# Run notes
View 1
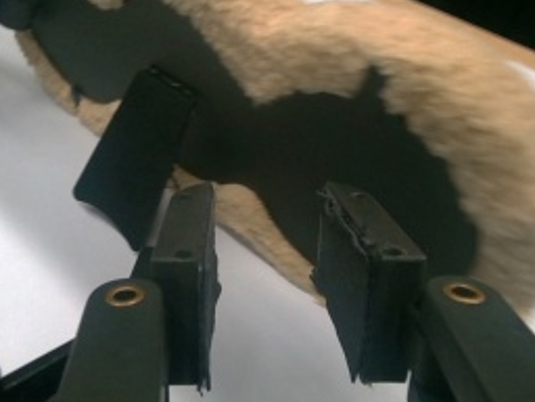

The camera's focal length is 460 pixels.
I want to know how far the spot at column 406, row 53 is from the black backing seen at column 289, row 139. The straight-line distance between the spot at column 406, row 53 and the black backing seen at column 289, row 139 is 0.05 m.
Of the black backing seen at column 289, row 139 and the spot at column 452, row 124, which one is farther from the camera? In terms of distance to the camera, between the spot at column 452, row 124 and the black backing seen at column 289, row 139 the larger belongs to the black backing seen at column 289, row 139.
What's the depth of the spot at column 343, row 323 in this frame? The spot at column 343, row 323 sits 0.09 m from the camera.
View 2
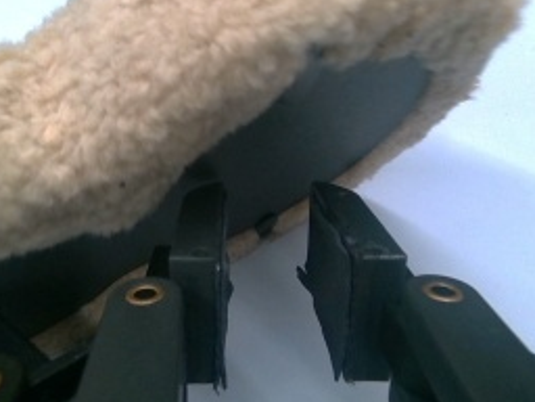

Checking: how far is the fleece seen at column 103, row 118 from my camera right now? The scene depth at the fleece seen at column 103, row 118 is 0.07 m.
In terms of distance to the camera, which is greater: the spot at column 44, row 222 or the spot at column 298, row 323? In terms of distance to the camera, between the spot at column 44, row 222 and the spot at column 298, row 323 the larger belongs to the spot at column 298, row 323.
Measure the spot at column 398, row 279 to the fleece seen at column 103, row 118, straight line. The distance separating the spot at column 398, row 279 and the fleece seen at column 103, row 118 is roughly 0.05 m.
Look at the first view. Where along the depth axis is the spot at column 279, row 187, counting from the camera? The camera's distance to the spot at column 279, row 187 comes out to 0.18 m.
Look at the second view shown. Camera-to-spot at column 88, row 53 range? The z-distance from the camera to the spot at column 88, row 53 is 0.07 m.
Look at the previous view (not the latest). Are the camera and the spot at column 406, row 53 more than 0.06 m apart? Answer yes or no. yes
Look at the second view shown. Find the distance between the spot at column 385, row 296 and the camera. The distance between the lens and the spot at column 385, row 296 is 0.08 m.
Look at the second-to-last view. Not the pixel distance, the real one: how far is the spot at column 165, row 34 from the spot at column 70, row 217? Measured in 3D, the distance from the spot at column 165, row 34 to the spot at column 70, row 217 is 0.10 m.
